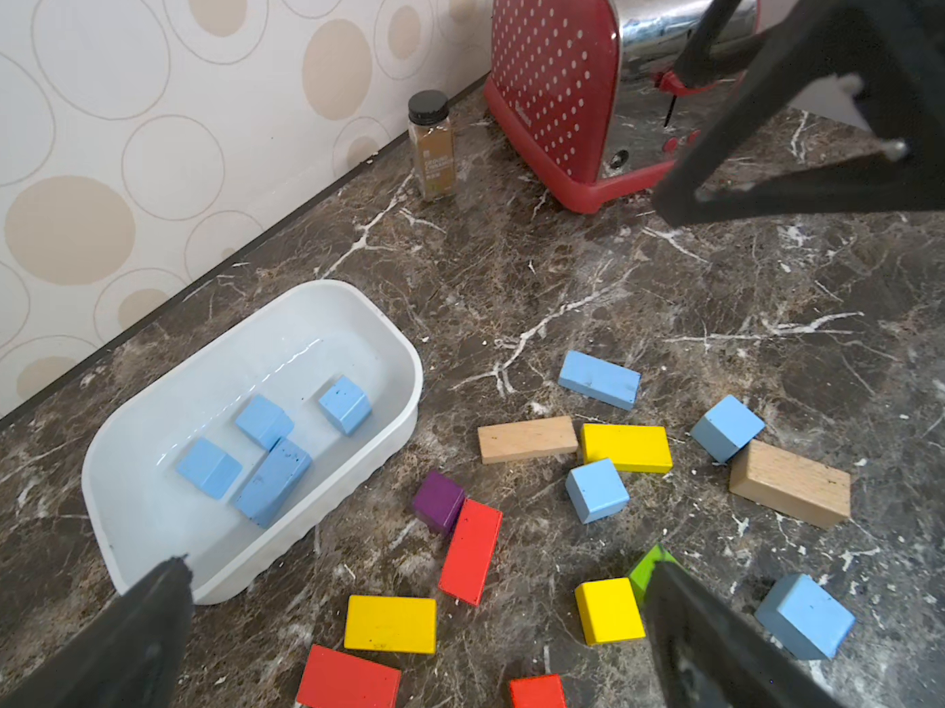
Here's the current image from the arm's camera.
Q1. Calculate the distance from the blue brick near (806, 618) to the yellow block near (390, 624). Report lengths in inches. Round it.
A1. Approximately 10 inches.

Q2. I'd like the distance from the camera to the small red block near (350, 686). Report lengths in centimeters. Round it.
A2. Approximately 28 centimeters.

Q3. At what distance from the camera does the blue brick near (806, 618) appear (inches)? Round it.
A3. Approximately 10 inches.

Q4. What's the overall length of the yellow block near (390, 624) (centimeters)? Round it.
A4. Approximately 6 centimeters.

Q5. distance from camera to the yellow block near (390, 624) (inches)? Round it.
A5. Approximately 12 inches.

